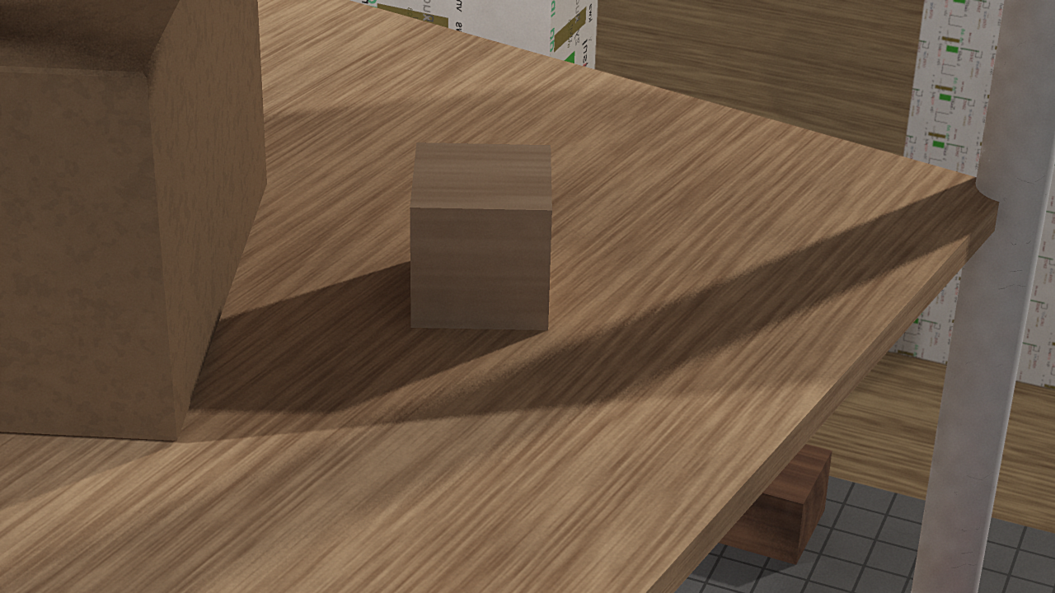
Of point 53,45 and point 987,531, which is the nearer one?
point 53,45

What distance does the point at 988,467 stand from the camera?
53.1 cm

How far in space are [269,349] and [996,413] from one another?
201mm

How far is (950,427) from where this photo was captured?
52.7 centimetres

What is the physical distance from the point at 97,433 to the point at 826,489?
337 millimetres

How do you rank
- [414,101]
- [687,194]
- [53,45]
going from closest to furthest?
[53,45]
[687,194]
[414,101]

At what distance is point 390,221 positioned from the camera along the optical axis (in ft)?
1.557

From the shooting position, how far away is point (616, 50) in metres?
3.155

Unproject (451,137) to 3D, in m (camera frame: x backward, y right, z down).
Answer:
(-0.512, -0.019, -0.040)

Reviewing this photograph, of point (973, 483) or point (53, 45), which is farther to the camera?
point (973, 483)

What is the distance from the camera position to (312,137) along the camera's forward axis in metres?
0.511

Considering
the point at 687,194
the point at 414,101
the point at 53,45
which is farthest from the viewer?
the point at 414,101

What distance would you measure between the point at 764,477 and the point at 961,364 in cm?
13.5

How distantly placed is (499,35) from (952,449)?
0.190 meters

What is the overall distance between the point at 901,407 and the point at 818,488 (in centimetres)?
170.3

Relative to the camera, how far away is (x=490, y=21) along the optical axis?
61.4 cm

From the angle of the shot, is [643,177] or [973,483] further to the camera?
[973,483]

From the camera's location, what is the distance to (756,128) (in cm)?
52.1

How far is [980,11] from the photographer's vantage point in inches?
85.63

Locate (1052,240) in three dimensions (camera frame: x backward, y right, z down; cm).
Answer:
(-227.1, 59.2, -6.4)

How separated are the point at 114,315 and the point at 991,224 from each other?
0.724ft

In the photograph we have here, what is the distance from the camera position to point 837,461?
223.6 cm

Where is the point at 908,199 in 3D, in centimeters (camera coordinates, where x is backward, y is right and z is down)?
(-48.9, 9.3, -2.4)
